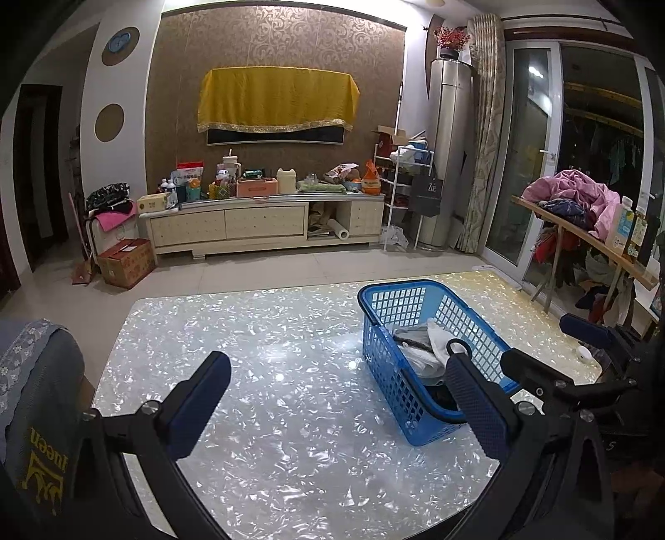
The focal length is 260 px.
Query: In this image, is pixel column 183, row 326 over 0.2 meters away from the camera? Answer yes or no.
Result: yes
